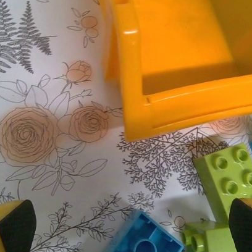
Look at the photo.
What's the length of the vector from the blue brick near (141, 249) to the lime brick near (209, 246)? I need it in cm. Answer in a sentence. The straight-line distance between the blue brick near (141, 249) and the lime brick near (209, 246) is 3.7 centimetres.
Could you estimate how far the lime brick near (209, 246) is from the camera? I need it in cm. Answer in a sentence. The z-distance from the camera to the lime brick near (209, 246) is 12.9 centimetres.
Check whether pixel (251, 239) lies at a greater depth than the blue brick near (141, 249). No.
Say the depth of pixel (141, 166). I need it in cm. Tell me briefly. Along the camera's viewing axis, pixel (141, 166) is 16.6 centimetres out.
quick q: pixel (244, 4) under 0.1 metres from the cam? No.
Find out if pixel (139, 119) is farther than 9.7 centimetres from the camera Yes.
